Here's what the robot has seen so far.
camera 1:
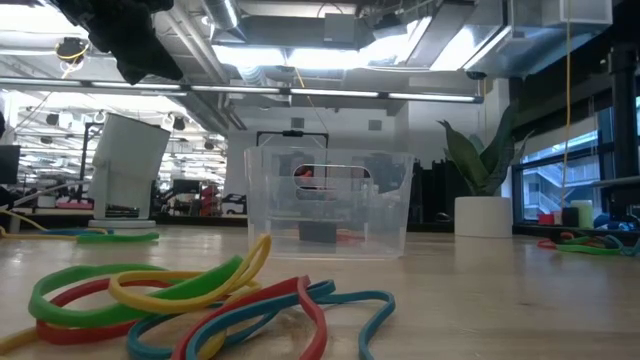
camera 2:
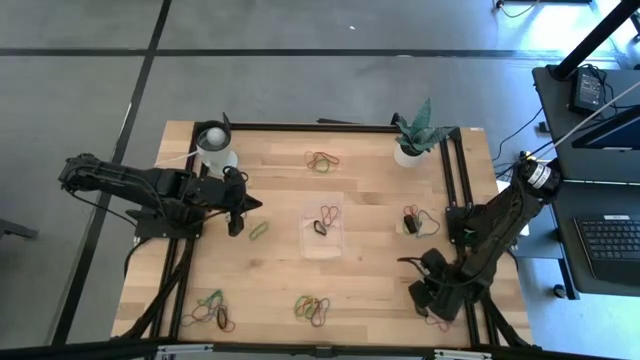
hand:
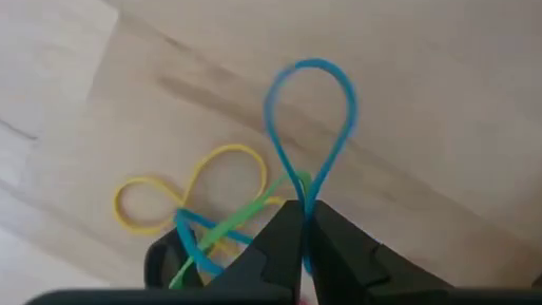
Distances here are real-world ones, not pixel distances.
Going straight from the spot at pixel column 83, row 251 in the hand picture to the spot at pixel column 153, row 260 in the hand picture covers 47 millimetres.
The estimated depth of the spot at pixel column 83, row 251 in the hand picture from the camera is 163 millimetres.
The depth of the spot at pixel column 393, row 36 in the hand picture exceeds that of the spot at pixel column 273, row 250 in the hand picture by 56 millimetres.
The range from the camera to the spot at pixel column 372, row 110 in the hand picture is 132 millimetres.
